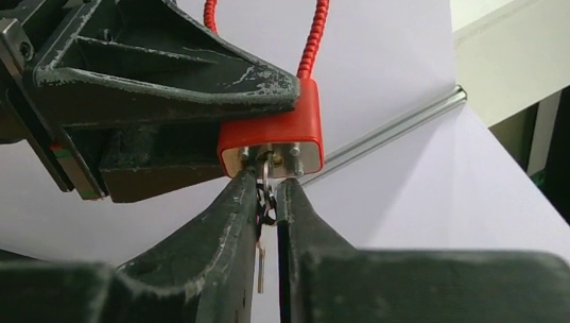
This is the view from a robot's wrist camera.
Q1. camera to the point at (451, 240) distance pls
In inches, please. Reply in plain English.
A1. The distance from the camera to the point at (451, 240) is 33.3 in.

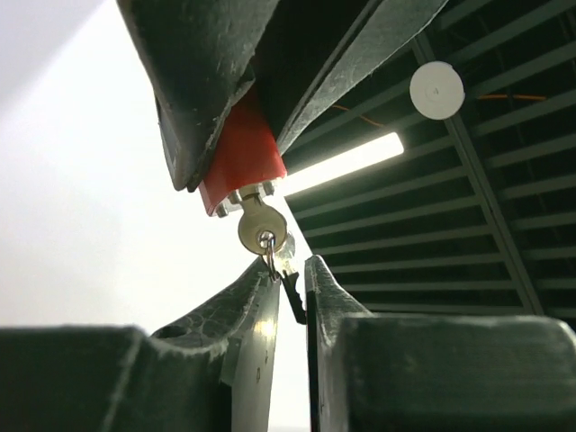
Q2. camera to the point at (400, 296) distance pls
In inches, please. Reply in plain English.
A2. The distance from the camera to the point at (400, 296) is 97.1 in.

